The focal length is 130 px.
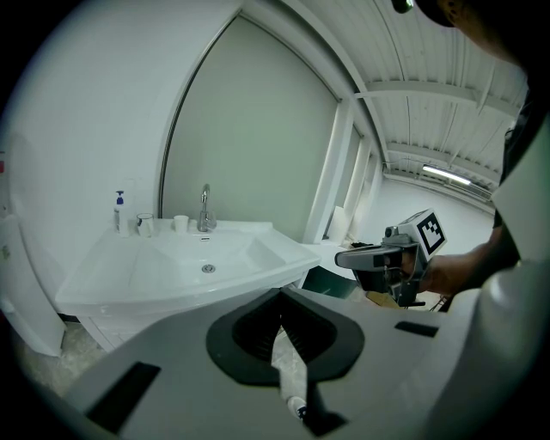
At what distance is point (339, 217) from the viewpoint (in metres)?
2.384

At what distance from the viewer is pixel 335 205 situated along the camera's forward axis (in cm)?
216.2

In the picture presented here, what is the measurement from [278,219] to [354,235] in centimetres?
248.4

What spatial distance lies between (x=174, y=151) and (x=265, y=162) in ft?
2.204

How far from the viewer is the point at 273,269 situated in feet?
1.588

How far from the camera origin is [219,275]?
578mm

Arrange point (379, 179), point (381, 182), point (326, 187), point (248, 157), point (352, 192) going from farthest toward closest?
point (381, 182) > point (379, 179) > point (352, 192) > point (326, 187) > point (248, 157)

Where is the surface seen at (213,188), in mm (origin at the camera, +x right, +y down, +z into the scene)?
(-434, -225, 835)

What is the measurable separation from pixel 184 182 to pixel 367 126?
9.060ft

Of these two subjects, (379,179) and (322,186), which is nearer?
(322,186)

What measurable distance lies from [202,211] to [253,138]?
0.671 metres

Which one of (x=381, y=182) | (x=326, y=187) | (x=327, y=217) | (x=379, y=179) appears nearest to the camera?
(x=326, y=187)

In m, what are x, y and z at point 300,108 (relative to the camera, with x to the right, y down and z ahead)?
(0.239, -1.116, 1.040)

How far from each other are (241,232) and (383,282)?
2.458 feet

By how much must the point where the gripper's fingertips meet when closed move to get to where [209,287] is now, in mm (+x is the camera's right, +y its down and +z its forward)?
(-192, 130, 202)

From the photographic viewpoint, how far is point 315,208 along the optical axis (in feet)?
5.409

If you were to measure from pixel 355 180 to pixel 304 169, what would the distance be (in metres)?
1.458

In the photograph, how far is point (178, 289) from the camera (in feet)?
0.884

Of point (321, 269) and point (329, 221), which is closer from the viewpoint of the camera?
point (321, 269)

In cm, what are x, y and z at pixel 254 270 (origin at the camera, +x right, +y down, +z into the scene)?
(-11.6, 26.7, 67.3)

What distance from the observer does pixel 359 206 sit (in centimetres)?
283.3

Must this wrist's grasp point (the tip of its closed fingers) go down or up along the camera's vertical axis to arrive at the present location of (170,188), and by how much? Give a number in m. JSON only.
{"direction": "up", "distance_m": 0.253}

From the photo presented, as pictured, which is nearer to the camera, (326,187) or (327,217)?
(326,187)

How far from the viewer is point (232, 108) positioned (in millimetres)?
708

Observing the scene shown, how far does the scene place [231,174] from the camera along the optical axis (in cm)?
88.3

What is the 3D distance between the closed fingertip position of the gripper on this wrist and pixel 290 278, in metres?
0.542

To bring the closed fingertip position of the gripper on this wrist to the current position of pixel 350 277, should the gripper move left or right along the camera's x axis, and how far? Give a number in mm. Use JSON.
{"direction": "right", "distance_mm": 534}
